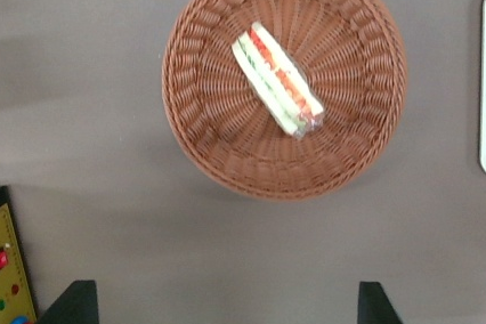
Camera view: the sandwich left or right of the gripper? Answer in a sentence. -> To bring the tool in line with the sandwich, nudge it right.
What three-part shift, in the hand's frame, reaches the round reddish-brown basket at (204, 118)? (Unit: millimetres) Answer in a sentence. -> In gripper coordinates, the offset from the fingertips to the round reddish-brown basket is 63 mm left, 19 mm up and 427 mm forward.
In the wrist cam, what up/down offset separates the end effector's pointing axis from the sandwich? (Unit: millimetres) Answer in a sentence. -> In the wrist view, the vertical jog that puts the tool tip in line with the sandwich is 69 mm up.
